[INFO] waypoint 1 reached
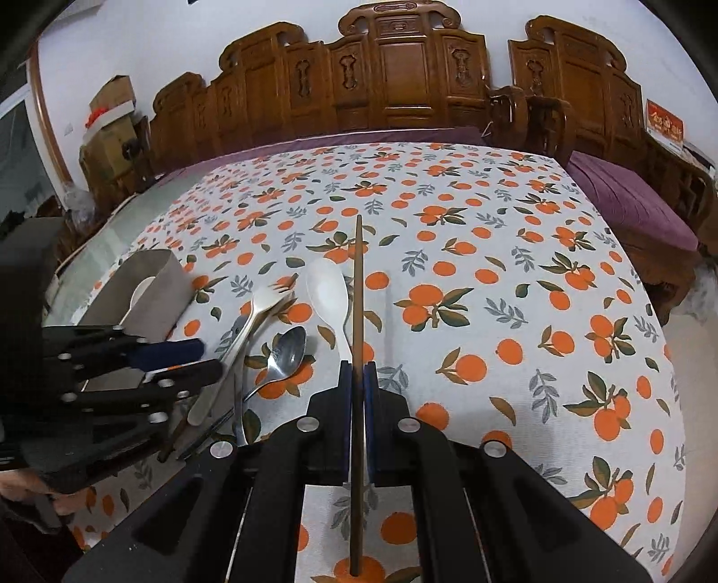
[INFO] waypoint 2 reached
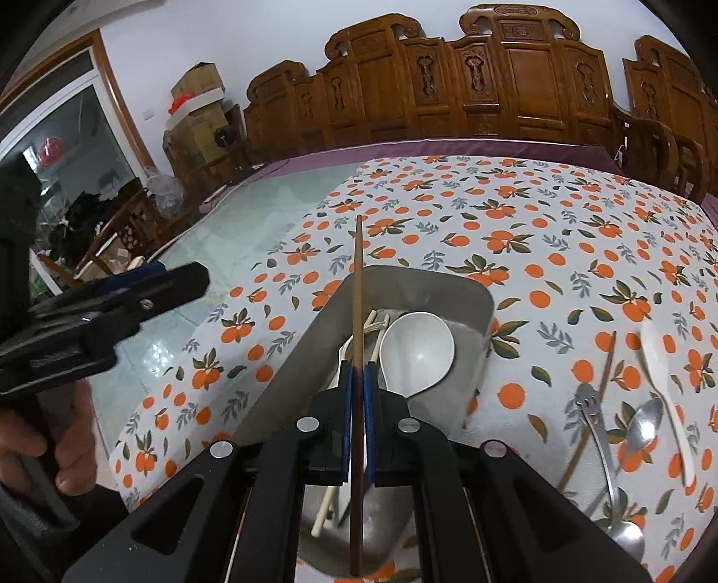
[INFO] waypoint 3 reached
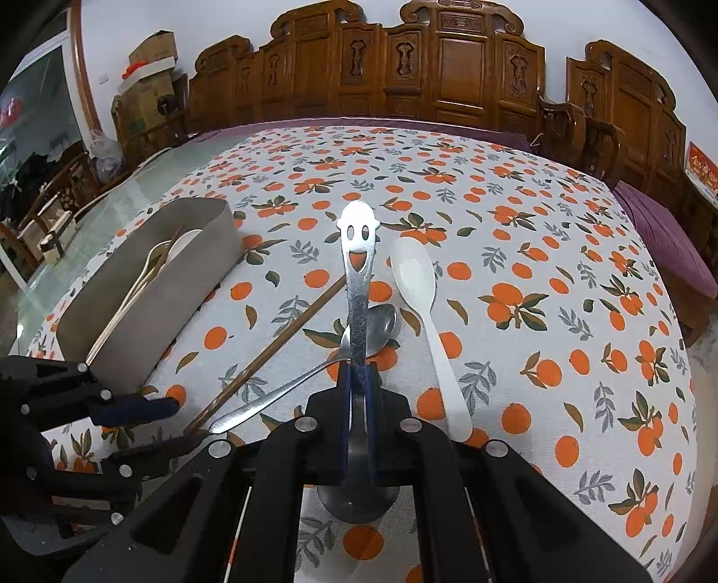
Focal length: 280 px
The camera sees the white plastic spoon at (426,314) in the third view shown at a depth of 19.2 cm.
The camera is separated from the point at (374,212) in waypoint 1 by 31.9 cm.
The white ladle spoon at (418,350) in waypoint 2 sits 20.0 cm from the camera.
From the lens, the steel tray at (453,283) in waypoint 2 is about 19.9 cm away.
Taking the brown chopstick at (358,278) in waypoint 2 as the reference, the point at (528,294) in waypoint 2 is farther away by 6.9 cm.
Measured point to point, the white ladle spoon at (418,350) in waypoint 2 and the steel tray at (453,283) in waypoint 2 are 5.7 cm apart.
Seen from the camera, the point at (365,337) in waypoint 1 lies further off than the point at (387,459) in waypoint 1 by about 13.4 cm.
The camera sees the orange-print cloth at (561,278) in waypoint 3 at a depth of 20.5 cm.
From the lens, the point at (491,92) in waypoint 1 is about 61.7 cm away.
